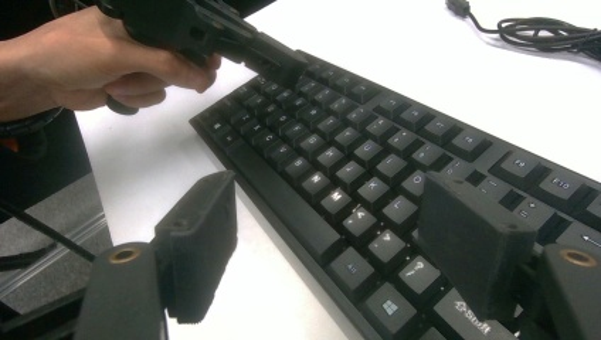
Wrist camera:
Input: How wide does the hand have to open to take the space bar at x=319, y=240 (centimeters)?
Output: approximately 1.8 centimeters
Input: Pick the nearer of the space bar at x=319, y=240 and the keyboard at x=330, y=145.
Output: the space bar
